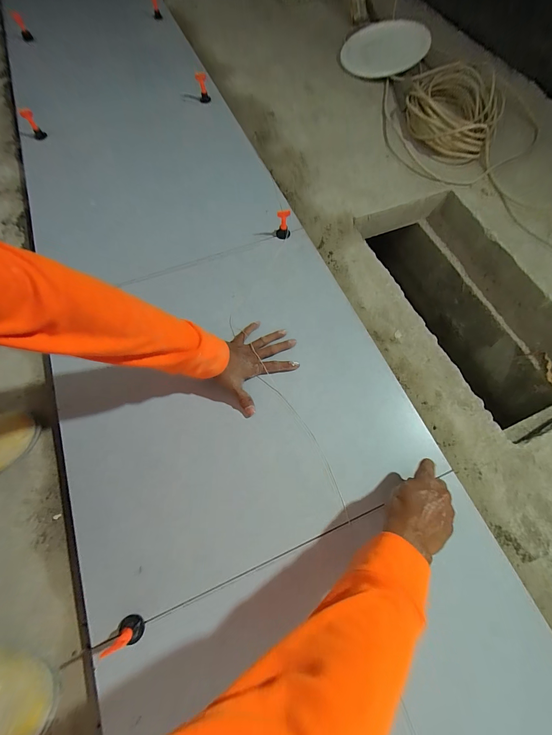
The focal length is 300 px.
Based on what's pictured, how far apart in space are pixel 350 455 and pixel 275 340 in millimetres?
255

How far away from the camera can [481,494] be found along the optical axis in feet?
1.682

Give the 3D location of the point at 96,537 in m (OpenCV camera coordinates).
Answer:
(-0.278, 0.264, 0.459)

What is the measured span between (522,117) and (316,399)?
1147 millimetres

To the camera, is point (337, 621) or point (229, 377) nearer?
point (337, 621)

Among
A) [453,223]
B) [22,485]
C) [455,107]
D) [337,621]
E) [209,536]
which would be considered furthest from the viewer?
[455,107]

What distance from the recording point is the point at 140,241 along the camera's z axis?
4.081 feet

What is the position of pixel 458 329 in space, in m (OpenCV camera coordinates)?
(0.569, -0.117, 0.925)

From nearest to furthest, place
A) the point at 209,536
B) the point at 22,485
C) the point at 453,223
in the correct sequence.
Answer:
the point at 209,536, the point at 22,485, the point at 453,223

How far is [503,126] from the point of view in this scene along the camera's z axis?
0.900 meters

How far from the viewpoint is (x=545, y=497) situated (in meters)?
0.515

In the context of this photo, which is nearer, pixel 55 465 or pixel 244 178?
pixel 55 465

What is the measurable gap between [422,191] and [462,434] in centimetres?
66.6

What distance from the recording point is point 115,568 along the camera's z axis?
445mm

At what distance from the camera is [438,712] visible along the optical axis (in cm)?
40.8

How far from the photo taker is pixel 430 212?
87.1cm

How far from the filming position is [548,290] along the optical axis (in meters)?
0.694

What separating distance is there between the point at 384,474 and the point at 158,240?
3.897 ft

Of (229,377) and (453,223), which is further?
(453,223)

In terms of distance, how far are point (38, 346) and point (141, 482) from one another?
28.7 cm

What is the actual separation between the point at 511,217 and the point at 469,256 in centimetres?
12.5

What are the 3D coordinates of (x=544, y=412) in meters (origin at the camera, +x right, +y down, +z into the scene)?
(0.602, 0.102, 0.666)

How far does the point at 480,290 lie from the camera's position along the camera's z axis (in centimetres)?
81.1
